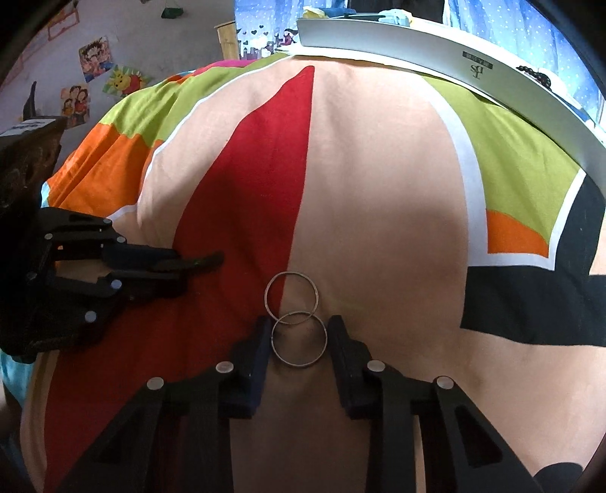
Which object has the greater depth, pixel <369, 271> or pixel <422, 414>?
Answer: The farther one is pixel <369, 271>.
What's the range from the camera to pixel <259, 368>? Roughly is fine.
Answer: It's about 8 centimetres away.
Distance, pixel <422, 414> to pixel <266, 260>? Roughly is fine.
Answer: Estimated: 11 centimetres.
